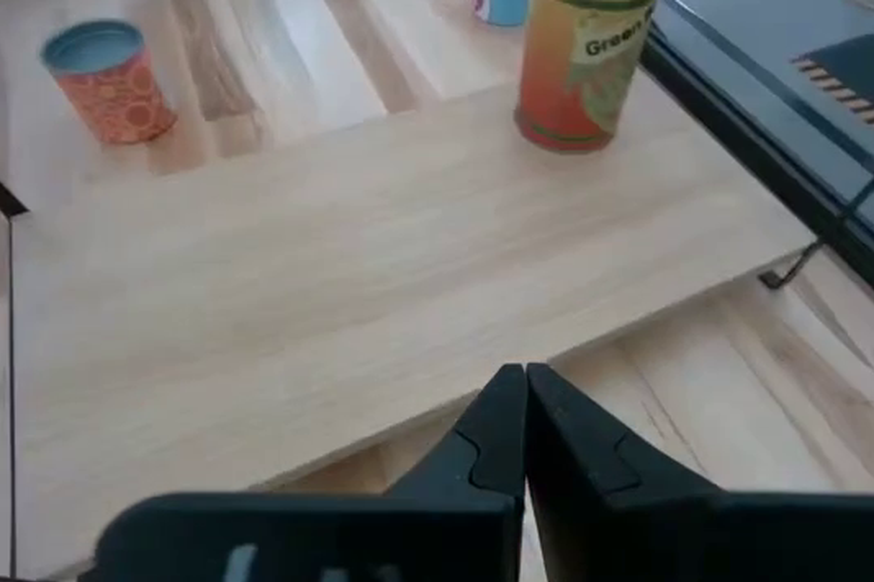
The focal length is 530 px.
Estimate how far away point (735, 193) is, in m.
0.32
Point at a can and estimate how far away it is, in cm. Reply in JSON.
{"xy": [95, 54], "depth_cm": 36.3}
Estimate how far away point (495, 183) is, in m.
0.32
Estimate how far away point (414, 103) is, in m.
0.42
